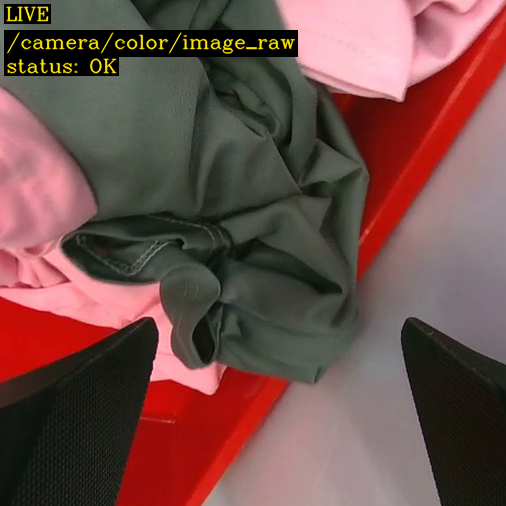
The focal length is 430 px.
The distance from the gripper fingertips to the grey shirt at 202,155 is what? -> 64mm
